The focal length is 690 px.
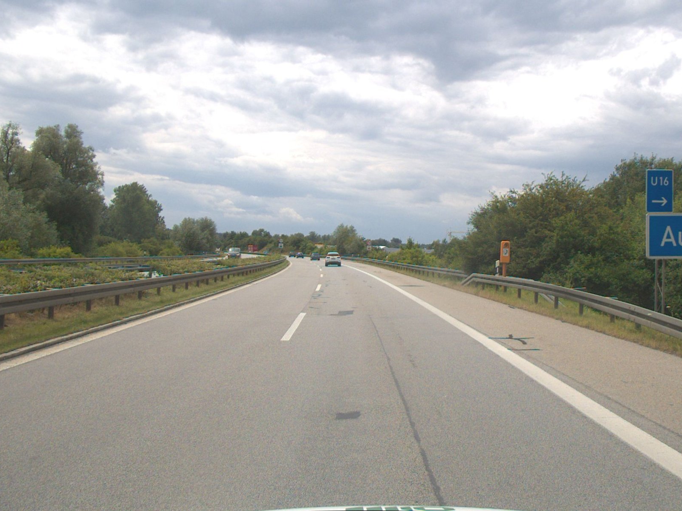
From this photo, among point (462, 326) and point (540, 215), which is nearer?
point (462, 326)

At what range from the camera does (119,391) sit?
315 inches

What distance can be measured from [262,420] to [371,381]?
2.27m

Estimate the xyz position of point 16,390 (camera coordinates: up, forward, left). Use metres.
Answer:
(-1.49, 8.12, 3.75)

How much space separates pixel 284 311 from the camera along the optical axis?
19.6 metres

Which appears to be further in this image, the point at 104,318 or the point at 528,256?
the point at 528,256

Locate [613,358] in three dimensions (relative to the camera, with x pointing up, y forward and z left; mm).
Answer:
(-1459, 10126, -4058)

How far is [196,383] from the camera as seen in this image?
8.41m

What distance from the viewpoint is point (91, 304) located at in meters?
15.9

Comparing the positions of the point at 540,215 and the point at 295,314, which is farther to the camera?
the point at 540,215

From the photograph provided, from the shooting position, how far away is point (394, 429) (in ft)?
19.9

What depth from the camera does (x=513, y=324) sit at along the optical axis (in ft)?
49.6

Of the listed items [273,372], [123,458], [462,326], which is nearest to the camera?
[123,458]

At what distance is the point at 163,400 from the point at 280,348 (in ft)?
13.9

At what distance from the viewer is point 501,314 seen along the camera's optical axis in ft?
58.8

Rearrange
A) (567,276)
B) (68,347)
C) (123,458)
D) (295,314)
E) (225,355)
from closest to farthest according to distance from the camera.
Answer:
(123,458)
(225,355)
(68,347)
(295,314)
(567,276)

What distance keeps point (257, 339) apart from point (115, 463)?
303 inches

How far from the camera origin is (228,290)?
98.4 ft

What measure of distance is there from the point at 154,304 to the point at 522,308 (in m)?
10.4

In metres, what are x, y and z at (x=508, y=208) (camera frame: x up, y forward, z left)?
(2.21, 33.57, -8.23)

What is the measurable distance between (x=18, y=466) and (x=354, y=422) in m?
2.84

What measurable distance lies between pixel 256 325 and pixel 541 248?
18.4 metres

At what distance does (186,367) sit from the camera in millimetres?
9692
